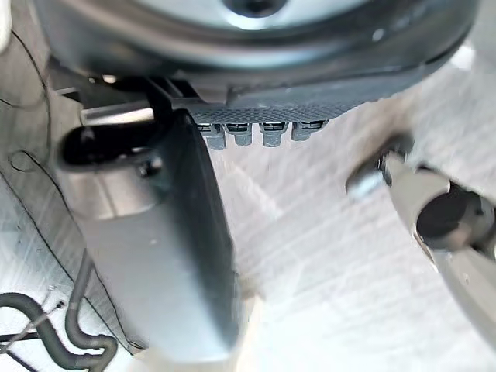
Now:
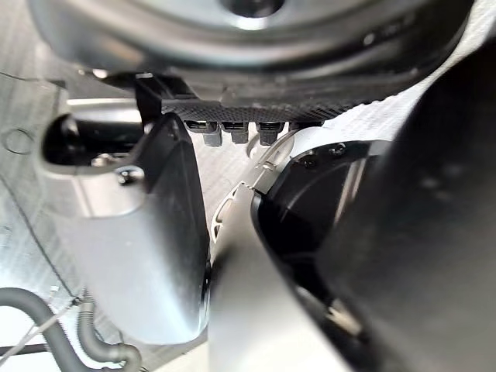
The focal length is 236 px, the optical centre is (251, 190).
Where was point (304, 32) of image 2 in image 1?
moved
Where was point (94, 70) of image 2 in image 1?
moved
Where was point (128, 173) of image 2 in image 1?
moved
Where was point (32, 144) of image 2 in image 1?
[34, 162]
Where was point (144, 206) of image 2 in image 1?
moved
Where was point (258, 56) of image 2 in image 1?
moved
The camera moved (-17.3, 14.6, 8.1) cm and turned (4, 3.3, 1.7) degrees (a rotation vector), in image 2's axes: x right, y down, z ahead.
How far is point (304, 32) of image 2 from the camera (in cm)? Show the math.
Same point in image 1: it moved, so can't triangulate
Estimated depth: about 4.2 cm
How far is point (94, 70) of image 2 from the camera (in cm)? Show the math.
Same point in image 1: it moved, so can't triangulate
Estimated depth: about 4.8 cm
